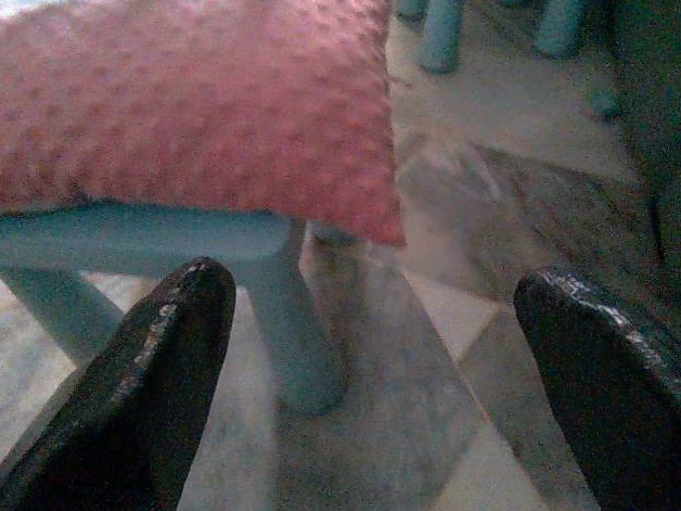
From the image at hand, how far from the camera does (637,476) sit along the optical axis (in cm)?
6.5

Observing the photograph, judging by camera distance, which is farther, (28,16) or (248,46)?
(28,16)

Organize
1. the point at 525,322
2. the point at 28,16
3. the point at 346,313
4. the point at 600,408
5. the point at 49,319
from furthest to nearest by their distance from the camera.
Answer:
1. the point at 346,313
2. the point at 49,319
3. the point at 28,16
4. the point at 525,322
5. the point at 600,408

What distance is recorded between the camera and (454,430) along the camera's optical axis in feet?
1.810

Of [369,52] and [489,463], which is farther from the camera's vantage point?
[489,463]

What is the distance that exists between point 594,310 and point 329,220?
24.5cm

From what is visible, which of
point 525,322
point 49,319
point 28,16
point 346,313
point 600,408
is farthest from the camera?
point 346,313

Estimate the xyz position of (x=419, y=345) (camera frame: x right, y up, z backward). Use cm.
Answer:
(11.1, -12.9, -61.9)

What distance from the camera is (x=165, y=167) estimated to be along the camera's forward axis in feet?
0.949

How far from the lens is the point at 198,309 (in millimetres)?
78

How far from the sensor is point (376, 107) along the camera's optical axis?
303 millimetres

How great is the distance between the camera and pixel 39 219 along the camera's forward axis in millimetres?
342

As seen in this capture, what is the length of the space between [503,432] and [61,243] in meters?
0.523

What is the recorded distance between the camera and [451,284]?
0.673m

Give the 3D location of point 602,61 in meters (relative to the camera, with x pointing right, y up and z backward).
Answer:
(0.574, 0.425, -0.954)

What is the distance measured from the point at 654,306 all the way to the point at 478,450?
1.123 feet

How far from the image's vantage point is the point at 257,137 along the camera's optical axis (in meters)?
0.285

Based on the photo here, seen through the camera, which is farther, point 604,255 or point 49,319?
point 604,255

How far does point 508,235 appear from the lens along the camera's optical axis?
724mm

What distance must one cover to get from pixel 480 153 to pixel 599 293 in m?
0.813

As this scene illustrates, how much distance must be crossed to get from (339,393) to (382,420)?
0.065 metres

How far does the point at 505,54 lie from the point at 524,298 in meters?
1.062

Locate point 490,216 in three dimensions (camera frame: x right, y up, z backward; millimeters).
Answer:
(258, 65, -751)
